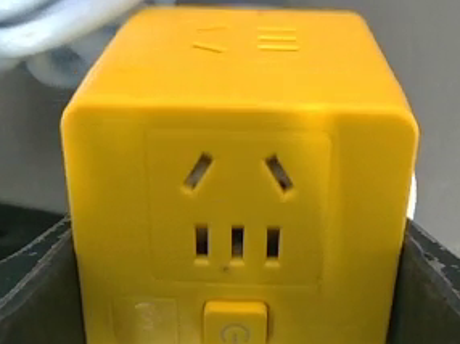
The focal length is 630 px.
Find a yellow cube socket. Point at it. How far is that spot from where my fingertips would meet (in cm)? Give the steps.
Where the fingertips would meet: pixel (241, 216), depth ≈ 14.9 cm
Yellow cube socket: pixel (238, 206), depth ≈ 11.0 cm
Forward = object depth - fingertip depth = 11.0 - 14.9 = -3.9 cm
Right of the fingertips ≈ 0.1 cm
Down from the fingertips ≈ -0.7 cm
Distance = sqrt(forward^2 + right^2 + down^2) = sqrt((-3.9)^2 + 0.1^2 + (-0.7)^2) = 4.0 cm
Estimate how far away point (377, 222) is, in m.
0.112
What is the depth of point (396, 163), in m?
0.108
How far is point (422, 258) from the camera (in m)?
0.107
